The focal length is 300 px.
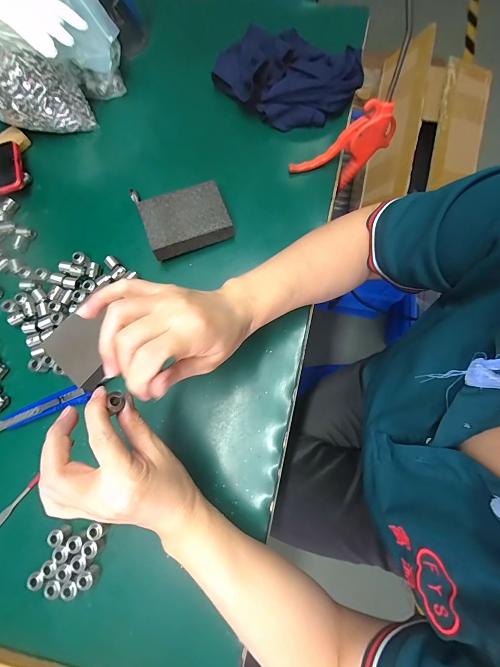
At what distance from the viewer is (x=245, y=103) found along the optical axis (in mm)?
384

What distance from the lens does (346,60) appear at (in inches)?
15.14

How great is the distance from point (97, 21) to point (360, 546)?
2.302 ft

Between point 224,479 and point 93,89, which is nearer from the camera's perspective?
point 224,479

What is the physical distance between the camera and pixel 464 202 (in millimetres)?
238

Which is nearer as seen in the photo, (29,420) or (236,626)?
(236,626)

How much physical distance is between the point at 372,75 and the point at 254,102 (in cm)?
109.3

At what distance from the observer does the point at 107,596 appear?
29.6 cm

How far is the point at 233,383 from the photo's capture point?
1.104 ft

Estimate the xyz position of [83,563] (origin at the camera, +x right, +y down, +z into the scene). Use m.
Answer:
(-0.160, 0.221, 0.292)

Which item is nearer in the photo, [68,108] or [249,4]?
[68,108]

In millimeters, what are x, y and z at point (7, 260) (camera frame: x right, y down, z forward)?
(-301, -90, 377)

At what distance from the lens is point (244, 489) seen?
0.313 m

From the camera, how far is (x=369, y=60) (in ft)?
3.666

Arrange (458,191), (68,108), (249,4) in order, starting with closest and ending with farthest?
(458,191), (68,108), (249,4)

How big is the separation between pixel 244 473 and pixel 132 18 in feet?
1.991

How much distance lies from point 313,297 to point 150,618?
35.0cm

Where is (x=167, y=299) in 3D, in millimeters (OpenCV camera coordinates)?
(-60, -24, 220)

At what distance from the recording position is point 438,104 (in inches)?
21.08

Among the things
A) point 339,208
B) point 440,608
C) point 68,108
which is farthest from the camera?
point 339,208

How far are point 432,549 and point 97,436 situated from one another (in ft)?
0.815

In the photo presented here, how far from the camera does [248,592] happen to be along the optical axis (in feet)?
0.814

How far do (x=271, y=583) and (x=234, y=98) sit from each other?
53.1cm
